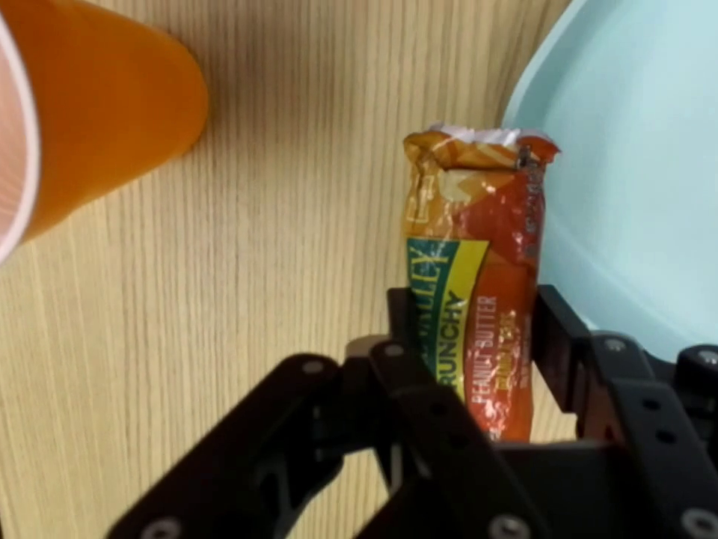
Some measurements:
| nearest to cam (the spot at x=591, y=519|the spot at x=271, y=238) | the spot at x=591, y=519 |
| point-to-point distance the spot at x=151, y=251–the spot at x=271, y=238 | 6.1 cm |
| closest to lens, the spot at x=419, y=463 or the spot at x=315, y=196 | the spot at x=419, y=463 |
| the spot at x=151, y=251 depth | 26.2 cm |
| distance between the spot at x=419, y=463 and the spot at x=334, y=273 | 16.5 cm |
| range to the spot at x=272, y=228 | 24.6 cm |
| the spot at x=591, y=519 → the spot at x=315, y=196 length | 18.0 cm |
| camera-to-spot at x=334, y=273 distance | 24.7 cm |
